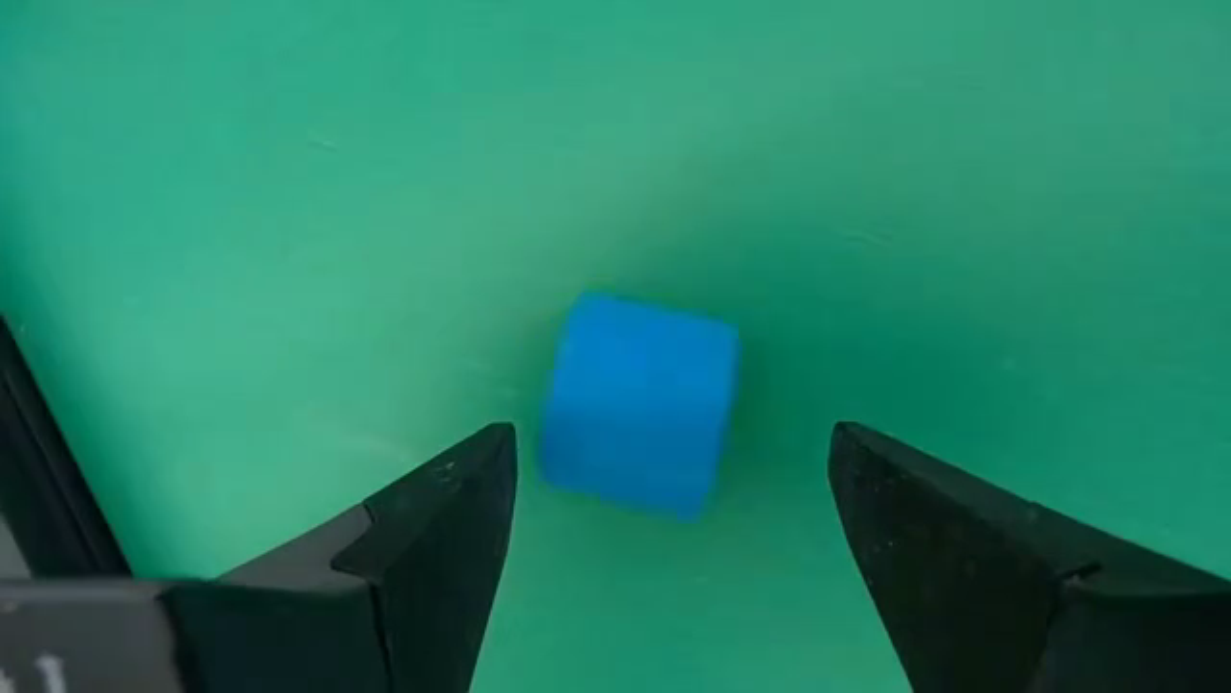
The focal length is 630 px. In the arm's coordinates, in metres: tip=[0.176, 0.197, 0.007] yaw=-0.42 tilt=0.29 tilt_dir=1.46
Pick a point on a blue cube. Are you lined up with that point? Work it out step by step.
Blue cube: pixel (643, 403)
Where the gripper would land: (678, 461)
Gap right in the image: about -0.006 m
Gap up in the image: about 0.011 m
Image right, in the arm's axes = (cos(yaw), sin(yaw)) = (cos(-0.42), sin(-0.42)) = (0.913, -0.408)
Image up, in the arm's axes = (-sin(yaw), cos(yaw)) = (0.408, 0.913)
Move = gap right * image right + gap up * image up = -0.006 * (0.913, -0.408) + 0.011 * (0.408, 0.913) = (-0.001, 0.012) m
New position = tip + move = (0.176, 0.197) + (-0.001, 0.012) = (0.175, 0.209) m
Distance to move = sqrt((-0.001)^2 + 0.012^2) = 0.012 m
Lined up (within 0.02 m)? 0.012 < 0.02, so yes
